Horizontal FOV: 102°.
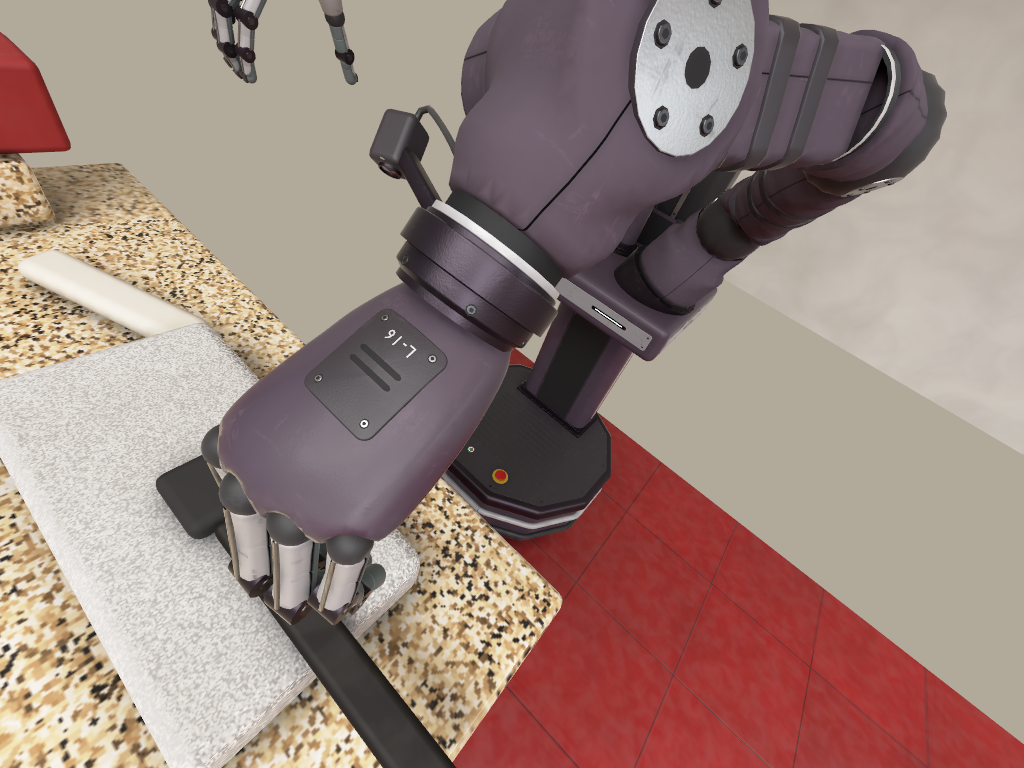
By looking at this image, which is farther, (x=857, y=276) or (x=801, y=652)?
(x=857, y=276)

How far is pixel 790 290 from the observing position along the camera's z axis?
3109 mm

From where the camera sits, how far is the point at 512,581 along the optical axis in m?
0.400

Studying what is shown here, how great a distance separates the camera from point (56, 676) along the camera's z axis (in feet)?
0.910

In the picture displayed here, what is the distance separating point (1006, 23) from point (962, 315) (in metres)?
1.500

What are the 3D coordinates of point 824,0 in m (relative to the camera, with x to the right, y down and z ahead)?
(1.797, -2.206, 2.401)

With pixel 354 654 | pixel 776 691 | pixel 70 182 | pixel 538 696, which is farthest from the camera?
pixel 776 691

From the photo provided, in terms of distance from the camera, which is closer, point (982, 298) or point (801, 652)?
point (801, 652)

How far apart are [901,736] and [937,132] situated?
5.877 feet

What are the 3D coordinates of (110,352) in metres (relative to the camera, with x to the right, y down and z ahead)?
(-0.375, -0.029, 0.390)

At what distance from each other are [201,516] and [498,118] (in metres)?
0.326

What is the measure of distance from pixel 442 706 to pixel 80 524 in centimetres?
29.1

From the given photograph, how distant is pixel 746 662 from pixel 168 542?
1.584 m

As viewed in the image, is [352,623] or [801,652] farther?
[801,652]

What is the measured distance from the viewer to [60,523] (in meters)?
0.290

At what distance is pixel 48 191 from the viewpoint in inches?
23.68

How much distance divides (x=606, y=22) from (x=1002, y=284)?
370.2cm

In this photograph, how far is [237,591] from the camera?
0.290 meters

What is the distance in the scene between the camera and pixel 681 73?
0.121m

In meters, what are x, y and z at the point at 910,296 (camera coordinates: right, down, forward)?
(2.585, -0.568, 2.709)

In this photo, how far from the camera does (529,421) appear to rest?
1.395 m

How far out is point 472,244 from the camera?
0.427 feet

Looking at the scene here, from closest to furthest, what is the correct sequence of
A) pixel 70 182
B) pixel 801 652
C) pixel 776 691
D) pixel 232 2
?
pixel 232 2, pixel 70 182, pixel 776 691, pixel 801 652
